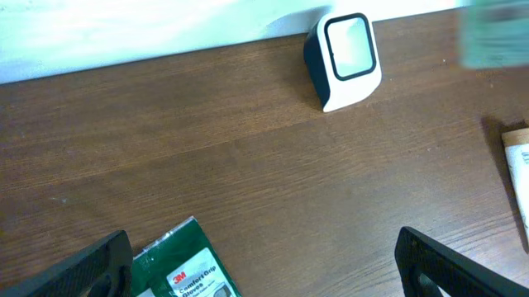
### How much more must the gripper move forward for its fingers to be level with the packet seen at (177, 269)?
6.5 inches

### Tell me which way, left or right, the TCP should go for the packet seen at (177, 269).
Left

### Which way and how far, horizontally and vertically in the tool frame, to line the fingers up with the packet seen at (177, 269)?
Left 4.4 inches, down 8.4 inches

